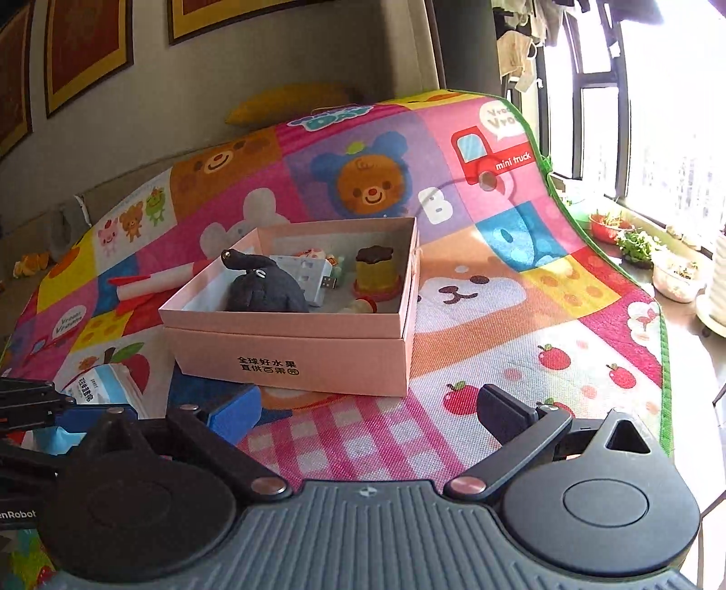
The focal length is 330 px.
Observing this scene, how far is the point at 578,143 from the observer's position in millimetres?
2343

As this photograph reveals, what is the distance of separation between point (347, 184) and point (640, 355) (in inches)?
15.26

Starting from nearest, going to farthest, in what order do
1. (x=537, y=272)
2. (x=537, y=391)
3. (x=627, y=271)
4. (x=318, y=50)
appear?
1. (x=537, y=391)
2. (x=537, y=272)
3. (x=318, y=50)
4. (x=627, y=271)

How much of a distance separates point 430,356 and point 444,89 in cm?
56.2

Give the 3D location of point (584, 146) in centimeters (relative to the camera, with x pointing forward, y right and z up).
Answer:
(230.5, 191.4, 140.5)

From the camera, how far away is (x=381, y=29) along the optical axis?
1.690 feet

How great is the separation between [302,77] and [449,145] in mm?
936

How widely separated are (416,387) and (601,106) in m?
2.965

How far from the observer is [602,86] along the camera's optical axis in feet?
5.603

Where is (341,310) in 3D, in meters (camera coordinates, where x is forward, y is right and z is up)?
(0.330, -0.025, -0.005)

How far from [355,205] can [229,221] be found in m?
0.178

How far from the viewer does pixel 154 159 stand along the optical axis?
1.093 m

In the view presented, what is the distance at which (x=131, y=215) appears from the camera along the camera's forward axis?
1.508 ft

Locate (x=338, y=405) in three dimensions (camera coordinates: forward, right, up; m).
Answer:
(0.229, -0.020, -0.069)

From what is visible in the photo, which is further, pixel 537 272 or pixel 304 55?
pixel 304 55

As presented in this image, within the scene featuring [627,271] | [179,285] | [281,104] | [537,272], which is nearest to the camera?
[537,272]

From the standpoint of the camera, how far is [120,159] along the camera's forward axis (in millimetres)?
1085

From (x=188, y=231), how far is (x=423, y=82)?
0.510 meters

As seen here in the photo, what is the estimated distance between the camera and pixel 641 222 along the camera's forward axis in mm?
1560

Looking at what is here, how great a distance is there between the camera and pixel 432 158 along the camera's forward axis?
0.409 metres

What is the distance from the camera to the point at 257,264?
0.950ft

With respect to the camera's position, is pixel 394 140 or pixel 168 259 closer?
pixel 394 140

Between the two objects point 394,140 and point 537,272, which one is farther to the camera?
point 394,140
